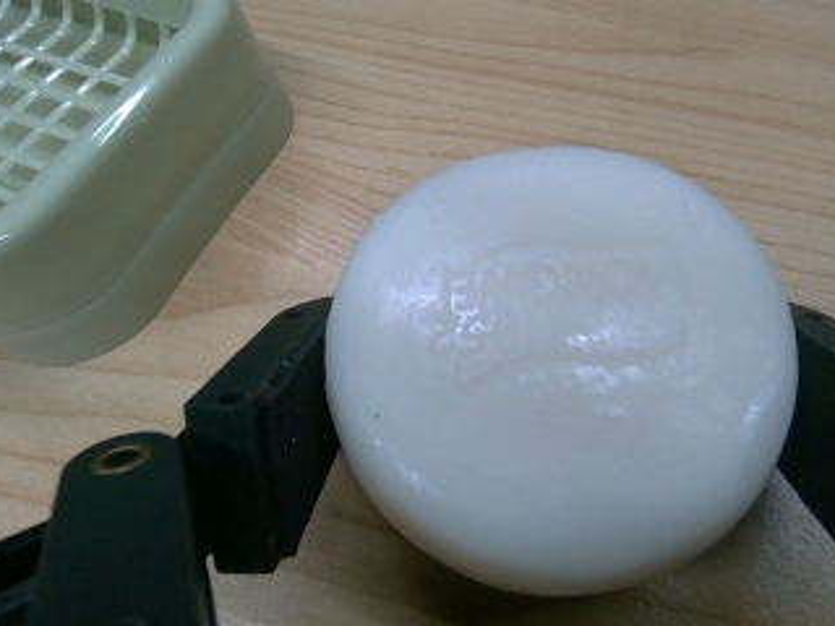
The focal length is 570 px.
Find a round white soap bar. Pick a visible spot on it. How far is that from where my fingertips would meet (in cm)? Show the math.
Where the fingertips would meet: at (542, 345), depth ~ 11.2 cm
Round white soap bar: at (562, 361), depth ~ 6.7 cm
Forward = object depth - fingertip depth = 6.7 - 11.2 = -4.5 cm
Right of the fingertips ~ -0.1 cm
Down from the fingertips ~ -0.1 cm
Straight-line distance = sqrt(forward**2 + right**2 + down**2) = sqrt((-4.5)**2 + (-0.1)**2 + (-0.1)**2) = 4.5 cm
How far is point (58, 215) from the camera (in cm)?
9.2
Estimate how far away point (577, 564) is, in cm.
6.0
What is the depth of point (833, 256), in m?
0.120
